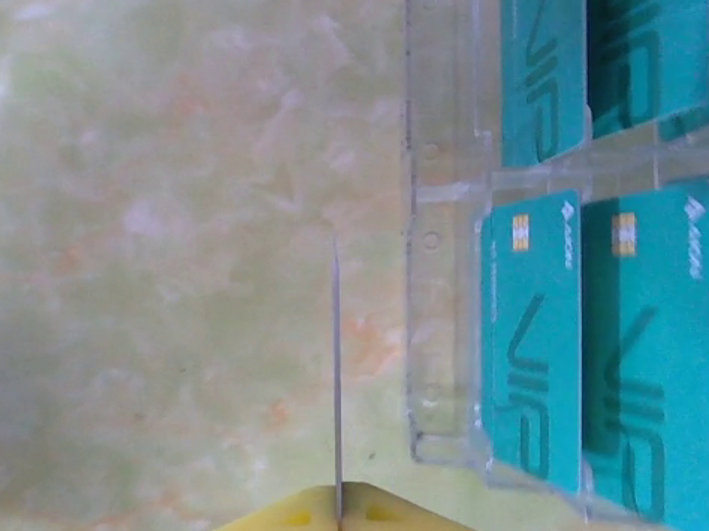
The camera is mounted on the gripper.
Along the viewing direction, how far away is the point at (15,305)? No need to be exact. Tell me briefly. 0.27 meters, roughly.
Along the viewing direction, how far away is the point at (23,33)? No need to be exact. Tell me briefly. 0.28 meters, roughly.
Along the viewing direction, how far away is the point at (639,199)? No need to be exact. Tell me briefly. 0.16 meters, roughly.
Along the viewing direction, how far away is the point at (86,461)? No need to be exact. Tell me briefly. 0.26 meters, roughly.
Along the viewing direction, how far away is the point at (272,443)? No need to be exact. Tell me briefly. 0.25 meters, roughly.
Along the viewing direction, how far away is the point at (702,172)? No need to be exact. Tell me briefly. 0.15 meters, roughly.
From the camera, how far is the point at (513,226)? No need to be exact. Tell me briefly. About 0.19 meters.
